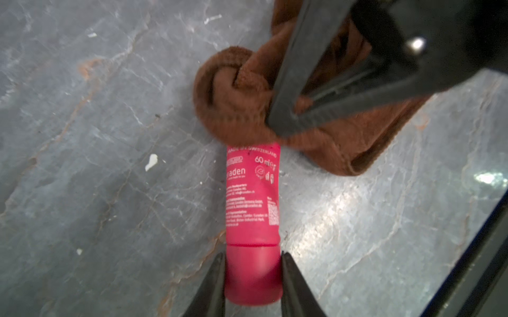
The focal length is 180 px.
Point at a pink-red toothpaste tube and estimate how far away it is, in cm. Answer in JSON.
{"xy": [253, 287], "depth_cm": 7.7}
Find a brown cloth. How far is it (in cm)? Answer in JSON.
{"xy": [235, 78], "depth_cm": 10.6}
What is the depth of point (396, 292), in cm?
11.7
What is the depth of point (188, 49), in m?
0.138
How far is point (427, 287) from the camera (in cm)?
11.9
